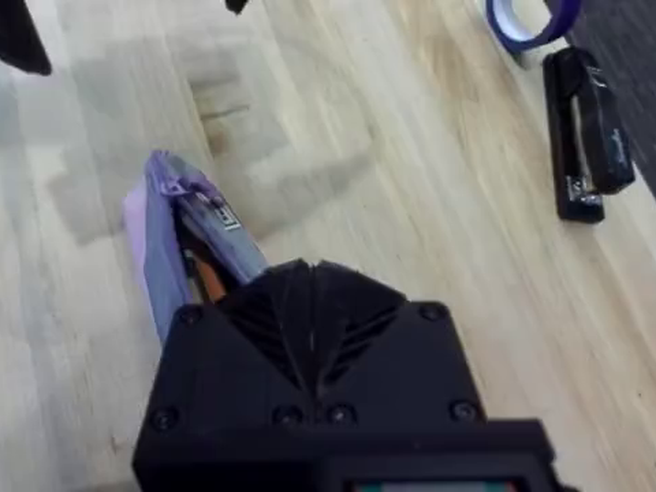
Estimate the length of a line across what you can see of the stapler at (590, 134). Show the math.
Physical size ≈ 6.4 cm
Edges: (551, 138), (624, 131)
Size in the image = √((624 - 551)² + (138 - 131)²) = 73 px
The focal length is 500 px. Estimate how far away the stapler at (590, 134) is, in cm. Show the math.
Distance from the camera = focal length · physical size / size in the image = 500 · 6.4 / 73 = 43.8 cm
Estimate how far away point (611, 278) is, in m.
0.452
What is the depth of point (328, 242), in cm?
41.2
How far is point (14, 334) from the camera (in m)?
0.345
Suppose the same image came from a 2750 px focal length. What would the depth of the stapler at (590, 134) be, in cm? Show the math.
Distance from the camera = focal length · physical size / size in the image = 2750 · 6.4 / 73 = 241.1 cm
